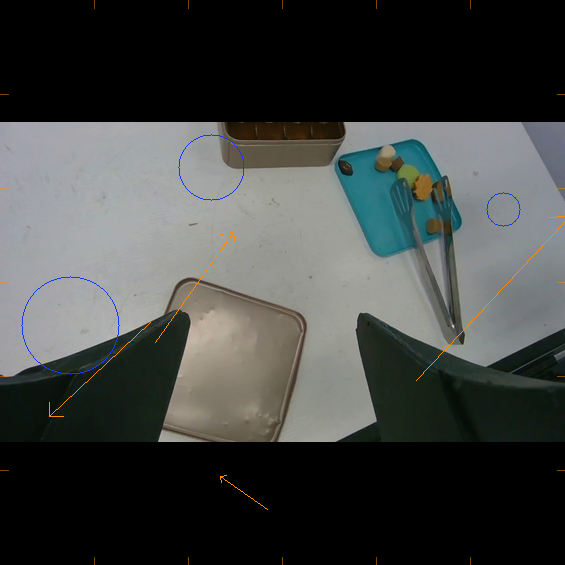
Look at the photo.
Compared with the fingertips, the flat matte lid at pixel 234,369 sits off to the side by 0.06 m to the left.
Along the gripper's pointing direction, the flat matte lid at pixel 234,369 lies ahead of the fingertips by 0.07 m.
